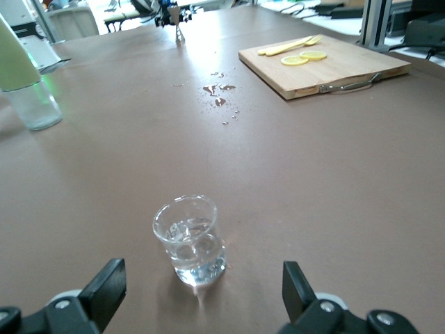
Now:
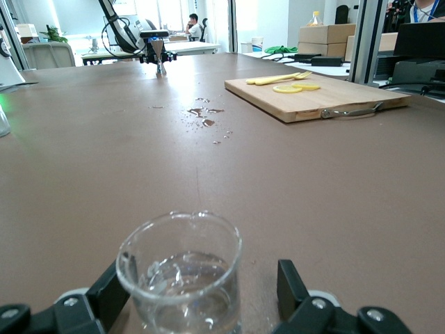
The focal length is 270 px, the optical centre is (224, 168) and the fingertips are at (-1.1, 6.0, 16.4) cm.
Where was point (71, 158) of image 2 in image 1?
[113, 142]
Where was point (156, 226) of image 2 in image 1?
[171, 206]
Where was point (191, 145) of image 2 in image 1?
[204, 127]
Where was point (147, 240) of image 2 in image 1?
[166, 214]
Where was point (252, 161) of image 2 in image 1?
[252, 141]
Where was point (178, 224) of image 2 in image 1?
[184, 203]
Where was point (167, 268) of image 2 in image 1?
[181, 226]
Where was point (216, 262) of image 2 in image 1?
[206, 223]
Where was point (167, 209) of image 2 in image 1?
[184, 189]
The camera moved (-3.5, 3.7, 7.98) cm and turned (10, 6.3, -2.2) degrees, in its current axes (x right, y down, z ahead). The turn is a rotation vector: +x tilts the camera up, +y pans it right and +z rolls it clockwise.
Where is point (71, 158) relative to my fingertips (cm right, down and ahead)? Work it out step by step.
In image 1: (113, 142)
Lens distortion: small
Corrected for the turn = (113, 142) rotated by (-10, -6.3, 2.2) degrees = (77, 184)
Parallax in y = 184 − 158 = 26 px
Pixels from centre = 184 − 168 = 16 px
Depth = (focal length × move down − pixels from centre × move ahead) ÷ parallax = (270 × 3.7 − 16 × 7.98) ÷ 26 = (999 − 127.68) ÷ 26 = 871.32 ÷ 26 = 33.5 cm
Right of the camera ≈ -19.2 cm
Down from the camera ≈ -1.2 cm
Offset = (right, down, depth) − fingertips = (-19.2, -1.2, 33.5) − (-1.1, 6.0, 16.4) = (-18.1, -7.2, 17.1) cm
Is that point where the fingertips would close? no
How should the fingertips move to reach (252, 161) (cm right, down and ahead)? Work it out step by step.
In image 1: (252, 141)
Lens distortion: small
Corrected for the turn = (252, 141) rotated by (-10, -6.3, 2.2) degrees = (222, 189)
Parallax in x = 222 − 252 = -30 px
Pixels from centre = 222 − 224 = -2 px
Depth = (focal length × move right − pixels from centre × move ahead) ÷ parallax = (270 × (-3.5) − (-2) × 7.98) ÷ (-30) = (-945 − (-15.96)) ÷ (-30) = -929.04 ÷ (-30) = 31.0 cm
Right of the camera = (x − centre x) × depth ÷ focal length = (252 − 224) × 31.0 ÷ 270 = 3.2 cm
Down from the camera = (y − centre y) × depth ÷ focal length = (161 − 168) × 31.0 ÷ 270 = -0.8 cm
Offset = (right, down, depth) − fingertips = (3.2, -0.8, 31.0) − (-1.1, 6.0, 16.4) = (4.3, -6.8, 14.6) cm
Is that point where the fingertips would close? no
